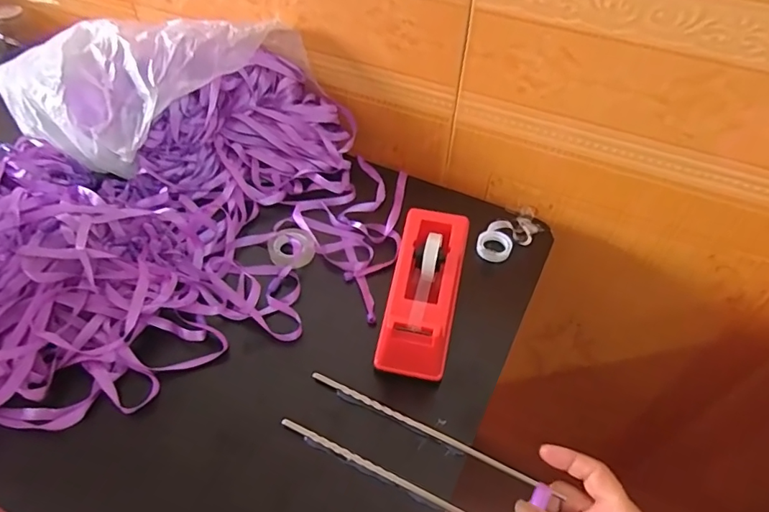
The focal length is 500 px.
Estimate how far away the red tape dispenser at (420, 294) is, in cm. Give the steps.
Endpoints: (439, 212), (406, 376)
Real span ≈ 15.4 cm
Apparent span = √((439 − 406)² + (376 − 212)²) = 167 px
Distance = focal length × real span ÷ apparent span = 500 × 15.4 ÷ 167 = 46.1 cm
